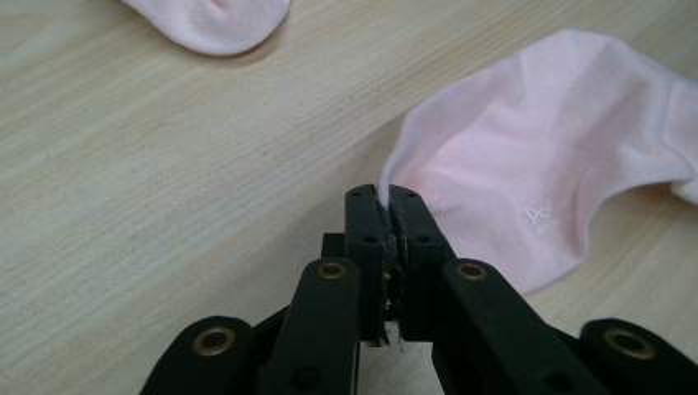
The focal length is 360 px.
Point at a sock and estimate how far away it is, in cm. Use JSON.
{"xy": [563, 127], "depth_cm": 12.3}
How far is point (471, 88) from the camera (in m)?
0.11
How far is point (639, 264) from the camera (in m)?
0.13
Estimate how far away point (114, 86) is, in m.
0.12
